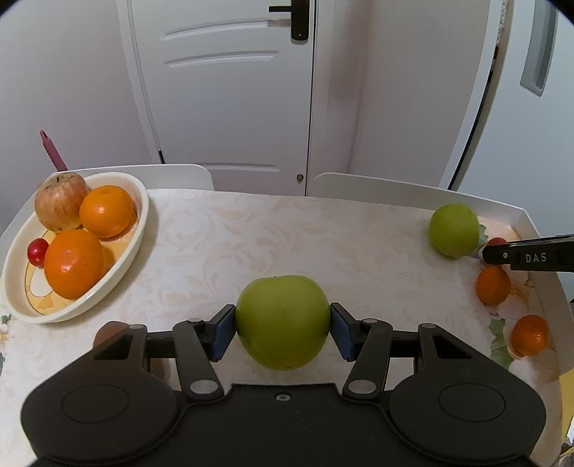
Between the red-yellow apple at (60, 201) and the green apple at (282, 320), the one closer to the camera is the green apple.
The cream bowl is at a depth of 8.0 in.
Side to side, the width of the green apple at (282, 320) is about 1.9 in.
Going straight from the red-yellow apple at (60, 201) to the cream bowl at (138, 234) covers 4.4 in.
